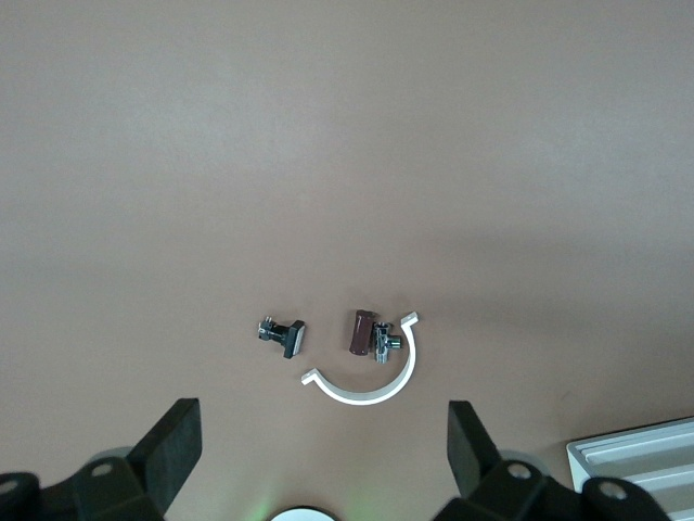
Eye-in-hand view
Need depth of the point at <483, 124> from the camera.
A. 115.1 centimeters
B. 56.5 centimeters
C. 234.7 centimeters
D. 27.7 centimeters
B
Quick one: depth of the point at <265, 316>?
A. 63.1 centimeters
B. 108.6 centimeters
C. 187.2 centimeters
A
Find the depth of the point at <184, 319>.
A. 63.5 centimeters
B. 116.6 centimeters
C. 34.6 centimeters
A
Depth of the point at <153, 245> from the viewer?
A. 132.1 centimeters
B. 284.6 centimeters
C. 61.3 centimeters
C
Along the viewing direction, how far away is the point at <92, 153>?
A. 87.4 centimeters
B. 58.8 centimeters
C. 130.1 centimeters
B
